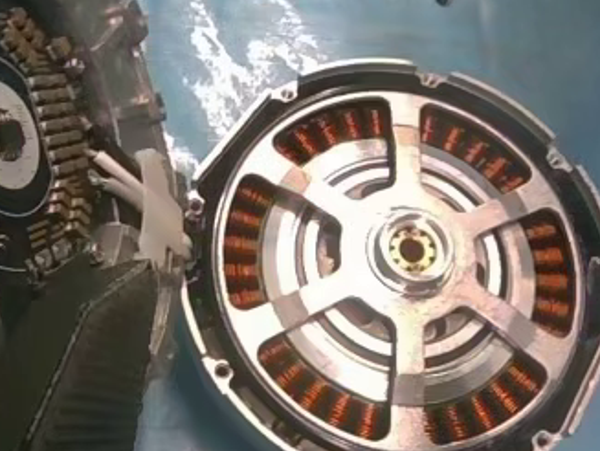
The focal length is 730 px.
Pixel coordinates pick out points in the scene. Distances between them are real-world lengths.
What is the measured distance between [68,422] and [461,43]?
0.635ft

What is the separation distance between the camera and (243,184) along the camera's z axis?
0.513 ft

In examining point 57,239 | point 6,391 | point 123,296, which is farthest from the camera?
point 57,239

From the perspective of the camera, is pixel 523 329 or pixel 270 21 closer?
pixel 523 329

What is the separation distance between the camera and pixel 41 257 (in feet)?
0.366

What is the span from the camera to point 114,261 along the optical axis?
0.411ft

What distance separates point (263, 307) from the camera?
0.145 m

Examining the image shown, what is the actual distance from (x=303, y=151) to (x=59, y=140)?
59 mm

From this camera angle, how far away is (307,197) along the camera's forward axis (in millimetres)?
157

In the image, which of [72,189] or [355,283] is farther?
[355,283]

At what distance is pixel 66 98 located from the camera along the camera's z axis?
12.4 cm

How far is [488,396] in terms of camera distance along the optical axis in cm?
14.8

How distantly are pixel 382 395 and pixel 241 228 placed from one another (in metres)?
0.045

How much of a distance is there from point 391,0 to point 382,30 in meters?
0.013

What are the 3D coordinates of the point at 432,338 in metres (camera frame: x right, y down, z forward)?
(0.028, 0.024, 0.151)

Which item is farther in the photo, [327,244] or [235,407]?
[327,244]

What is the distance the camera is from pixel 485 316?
0.153 meters

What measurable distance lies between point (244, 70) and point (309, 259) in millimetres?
77

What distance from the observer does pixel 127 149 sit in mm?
133

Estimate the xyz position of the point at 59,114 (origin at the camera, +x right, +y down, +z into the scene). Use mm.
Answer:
(-41, -19, 121)

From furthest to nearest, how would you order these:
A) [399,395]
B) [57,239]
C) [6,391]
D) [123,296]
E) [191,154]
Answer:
[191,154]
[399,395]
[57,239]
[123,296]
[6,391]

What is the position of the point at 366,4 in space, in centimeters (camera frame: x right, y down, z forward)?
(2.1, -7.0, 22.8)
